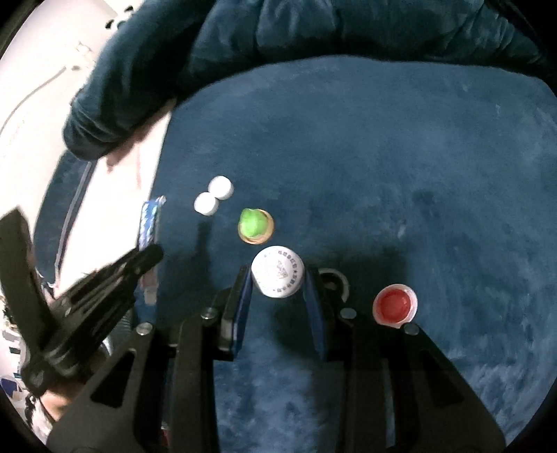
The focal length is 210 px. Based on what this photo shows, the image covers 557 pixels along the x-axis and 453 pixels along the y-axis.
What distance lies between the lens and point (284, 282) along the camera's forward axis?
0.12 m

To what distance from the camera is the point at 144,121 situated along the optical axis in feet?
1.57

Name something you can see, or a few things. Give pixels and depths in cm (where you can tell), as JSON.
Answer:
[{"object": "white printed cap", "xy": [277, 271], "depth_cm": 11.9}, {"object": "gold lid", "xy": [268, 230], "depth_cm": 23.5}, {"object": "thin blue strip", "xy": [150, 220]}]

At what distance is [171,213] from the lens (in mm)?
324

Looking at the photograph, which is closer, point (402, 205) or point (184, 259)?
point (402, 205)

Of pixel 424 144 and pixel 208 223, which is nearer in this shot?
pixel 424 144

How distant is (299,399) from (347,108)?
1.183 ft

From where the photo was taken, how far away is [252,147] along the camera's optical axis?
300 millimetres

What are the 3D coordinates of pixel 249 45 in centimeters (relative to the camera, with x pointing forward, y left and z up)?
(31.7, 5.0, 35.1)

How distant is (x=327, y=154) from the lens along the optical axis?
0.813ft

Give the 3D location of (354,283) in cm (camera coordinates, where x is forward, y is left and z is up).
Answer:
(18.9, -7.6, -5.8)

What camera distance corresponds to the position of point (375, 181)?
0.702 feet

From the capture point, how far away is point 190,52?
12.87 inches

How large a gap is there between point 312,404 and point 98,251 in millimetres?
529

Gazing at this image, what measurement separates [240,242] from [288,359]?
144 millimetres

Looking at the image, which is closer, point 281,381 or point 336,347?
point 336,347

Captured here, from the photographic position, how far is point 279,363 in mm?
185

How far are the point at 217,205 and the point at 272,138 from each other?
122mm
